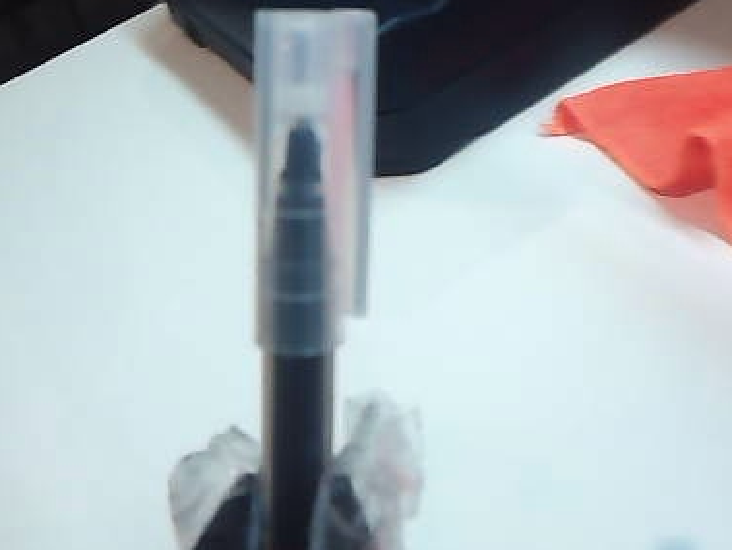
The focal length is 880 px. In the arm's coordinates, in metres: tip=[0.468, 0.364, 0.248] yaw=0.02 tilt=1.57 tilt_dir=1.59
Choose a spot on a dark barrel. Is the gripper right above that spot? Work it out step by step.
Dark barrel: at (297, 427)
Spot straight below the gripper: (294, 494)
Error right in the picture ≈ 0.003 m
Error up in the picture ≈ 0.003 m
Picture right, in the arm's axes = (cos(yaw), sin(yaw)) = (cos(0.02), sin(0.02)) = (1.000, 0.020)
Picture up, in the arm's axes = (-sin(yaw), cos(yaw)) = (-0.020, 1.000)
Move = error right * picture right + error up * picture up = 0.003 * (1.000, 0.020) + 0.003 * (-0.020, 1.000) = (0.003, 0.003) m
Target = tip + move = (0.468, 0.364) + (0.003, 0.003) = (0.471, 0.367) m
Length of the move = sqrt(0.003^2 + 0.003^2) = 0.004 m
Lined up (within 0.02 m)? 0.004 < 0.02, so yes
